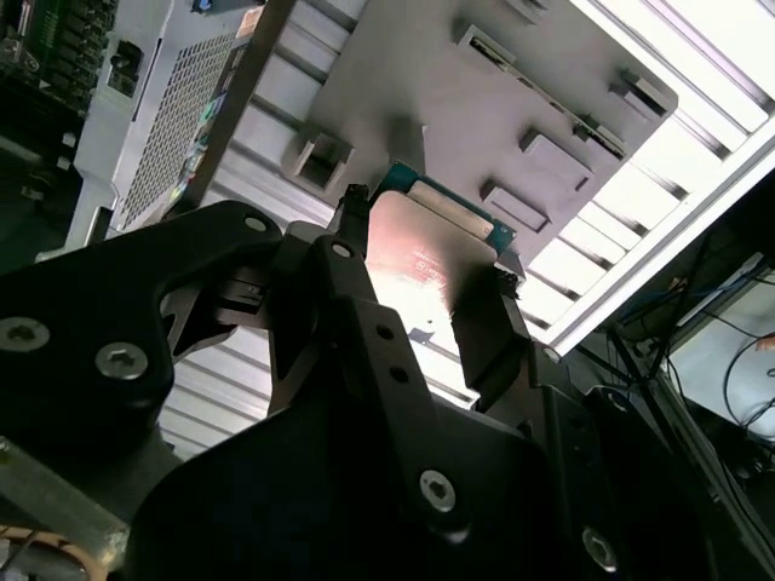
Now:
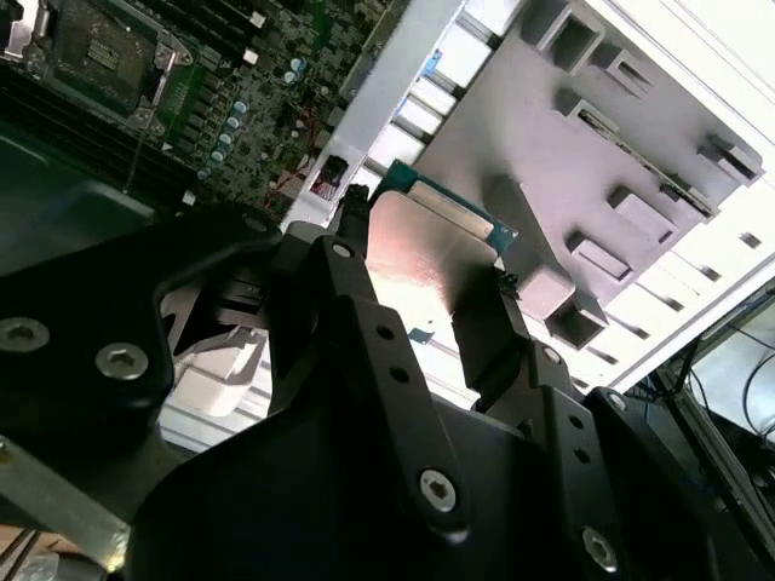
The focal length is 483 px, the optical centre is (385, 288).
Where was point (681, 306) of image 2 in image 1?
[610, 265]
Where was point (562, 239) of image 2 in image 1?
[475, 187]
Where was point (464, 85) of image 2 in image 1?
[353, 15]
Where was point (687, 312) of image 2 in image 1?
[617, 271]
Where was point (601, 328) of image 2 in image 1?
[517, 283]
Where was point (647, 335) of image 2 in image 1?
[578, 297]
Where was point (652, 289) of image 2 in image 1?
[577, 245]
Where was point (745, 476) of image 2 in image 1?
[723, 468]
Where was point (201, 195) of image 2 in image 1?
hidden
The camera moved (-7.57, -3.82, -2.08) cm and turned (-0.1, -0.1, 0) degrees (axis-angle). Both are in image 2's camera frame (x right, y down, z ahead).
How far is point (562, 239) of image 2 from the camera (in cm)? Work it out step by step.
Same point in image 1: (475, 187)
Lens distortion: small
Corrected for the turn = (475, 187) rotated by (0.1, 0.1, 0) degrees = (476, 186)
Shift in x = 476 - 562 = -86 px
Pixels from centre = 476 - 385 = 91 px
Depth = (focal length * move right - pixels from centre * move ahead) / shift = (483 * (-7.57) - 91 * (-2.08)) / (-86) = (-3656.31 - (-189.28)) / (-86) = -3467.03 / (-86) = 40.3 cm
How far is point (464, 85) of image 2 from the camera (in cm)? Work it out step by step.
Same point in image 1: (353, 15)
Lens distortion: small
Corrected for the turn = (353, 15) rotated by (0.1, 0.1, 0) degrees = (354, 14)
Shift in x = 354 - 464 = -110 px
Pixels from centre = 354 - 385 = -31 px
Depth = (focal length * move right - pixels from centre * move ahead) / shift = (483 * (-7.57) - (-31) * (-2.08)) / (-110) = (-3656.31 - 64.48) / (-110) = -3720.79 / (-110) = 33.8 cm
